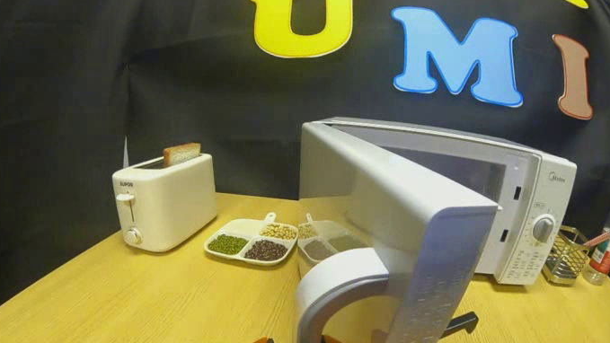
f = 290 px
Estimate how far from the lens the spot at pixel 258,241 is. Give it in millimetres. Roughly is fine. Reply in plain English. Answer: From the lens, the spot at pixel 258,241 is about 516 mm away.
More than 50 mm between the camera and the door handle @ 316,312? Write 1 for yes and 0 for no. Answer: 1
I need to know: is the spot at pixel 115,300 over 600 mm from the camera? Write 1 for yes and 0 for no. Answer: 0
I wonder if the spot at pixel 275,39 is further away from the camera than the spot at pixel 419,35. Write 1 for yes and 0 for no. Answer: 1
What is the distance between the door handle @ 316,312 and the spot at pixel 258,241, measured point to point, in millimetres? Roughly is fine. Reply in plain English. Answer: A straight line from the door handle @ 316,312 to the spot at pixel 258,241 would be 431 mm long.
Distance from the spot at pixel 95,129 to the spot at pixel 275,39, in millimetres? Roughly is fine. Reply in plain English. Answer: From the spot at pixel 275,39 to the spot at pixel 95,129 it is 615 mm.
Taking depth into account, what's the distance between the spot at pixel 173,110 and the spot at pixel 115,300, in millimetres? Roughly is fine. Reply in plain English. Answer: The distance of the spot at pixel 173,110 from the spot at pixel 115,300 is about 700 mm.
